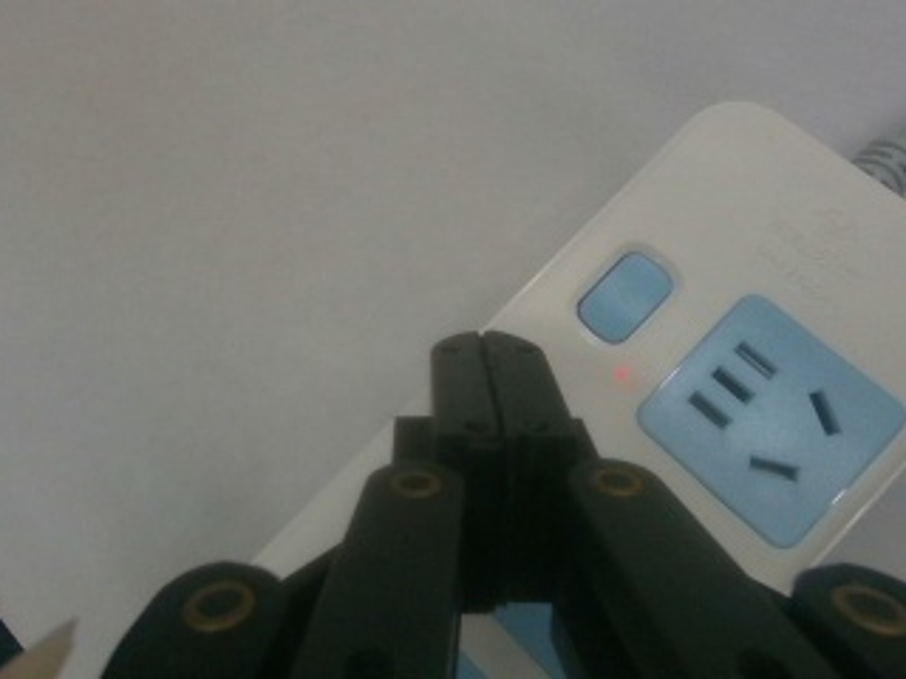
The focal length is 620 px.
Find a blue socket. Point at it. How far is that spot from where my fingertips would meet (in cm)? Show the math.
Where the fingertips would meet: at (475, 375), depth ~ 11.2 cm
Blue socket: at (771, 420), depth ~ 10.9 cm
Forward = object depth - fingertip depth = 10.9 - 11.2 = -0.3 cm
Right of the fingertips ~ 5.3 cm
Down from the fingertips ~ 0.8 cm
Total distance = sqrt(forward**2 + right**2 + down**2) = sqrt((-0.3)**2 + 5.3**2 + 0.8**2) = 5.4 cm
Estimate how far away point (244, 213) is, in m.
0.17
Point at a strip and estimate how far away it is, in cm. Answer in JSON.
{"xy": [816, 224], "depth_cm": 11.7}
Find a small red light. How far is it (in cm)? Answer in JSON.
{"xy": [624, 374], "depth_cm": 11.5}
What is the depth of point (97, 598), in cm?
14.6
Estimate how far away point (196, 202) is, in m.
0.17
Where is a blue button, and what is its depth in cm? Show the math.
Location: (627, 295)
Edges: (591, 330), (659, 262)
Span in the image = sqrt((659 - 591)**2 + (330 - 262)**2) = 96 px
Physical span ~ 1.9 cm
Depth = focal length * physical span / span in the image = 620 * 1.9 / 96 = 12.3 cm
